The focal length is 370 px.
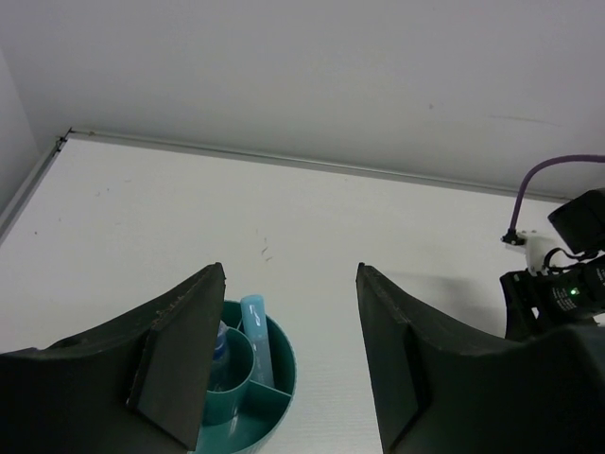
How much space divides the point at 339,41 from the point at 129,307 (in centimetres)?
51.6

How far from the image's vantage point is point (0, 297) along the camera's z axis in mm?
434

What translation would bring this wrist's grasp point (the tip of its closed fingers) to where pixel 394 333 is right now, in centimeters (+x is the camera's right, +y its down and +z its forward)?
(2.9, 0.8, -5.8)

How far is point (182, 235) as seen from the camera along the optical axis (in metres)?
0.549

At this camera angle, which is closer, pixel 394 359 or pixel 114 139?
pixel 394 359

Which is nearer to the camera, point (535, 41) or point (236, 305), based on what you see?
point (236, 305)

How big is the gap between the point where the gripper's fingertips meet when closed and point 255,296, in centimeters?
22.9

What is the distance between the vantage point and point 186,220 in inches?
22.41

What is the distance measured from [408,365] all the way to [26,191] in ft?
2.197

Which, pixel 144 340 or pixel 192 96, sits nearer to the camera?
pixel 144 340

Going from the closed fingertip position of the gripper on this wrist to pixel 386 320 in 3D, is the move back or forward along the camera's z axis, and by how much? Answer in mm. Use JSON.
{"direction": "back", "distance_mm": 49}

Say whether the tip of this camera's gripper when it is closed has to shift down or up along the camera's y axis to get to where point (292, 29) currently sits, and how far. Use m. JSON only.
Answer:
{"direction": "up", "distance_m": 0.336}

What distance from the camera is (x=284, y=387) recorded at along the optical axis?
0.369 metres

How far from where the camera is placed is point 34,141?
2.213 ft

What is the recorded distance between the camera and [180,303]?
102 mm

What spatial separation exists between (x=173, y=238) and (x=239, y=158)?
22.5cm

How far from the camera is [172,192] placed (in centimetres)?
60.3

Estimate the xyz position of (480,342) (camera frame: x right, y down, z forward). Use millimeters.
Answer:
(33, 22, 70)

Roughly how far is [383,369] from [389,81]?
65.7cm

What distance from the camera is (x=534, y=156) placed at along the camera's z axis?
831 mm

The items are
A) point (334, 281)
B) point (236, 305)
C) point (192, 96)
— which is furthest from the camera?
point (192, 96)

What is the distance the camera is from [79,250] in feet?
1.633

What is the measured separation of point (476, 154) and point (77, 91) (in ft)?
2.605

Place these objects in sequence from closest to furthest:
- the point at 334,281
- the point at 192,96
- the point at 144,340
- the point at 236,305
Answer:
the point at 144,340 < the point at 236,305 < the point at 334,281 < the point at 192,96

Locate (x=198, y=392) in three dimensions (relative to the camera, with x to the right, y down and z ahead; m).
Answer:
(-0.034, 0.052, 0.116)

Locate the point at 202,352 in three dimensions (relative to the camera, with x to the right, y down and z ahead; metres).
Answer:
(-0.034, 0.041, 0.121)

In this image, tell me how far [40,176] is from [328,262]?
0.482 metres
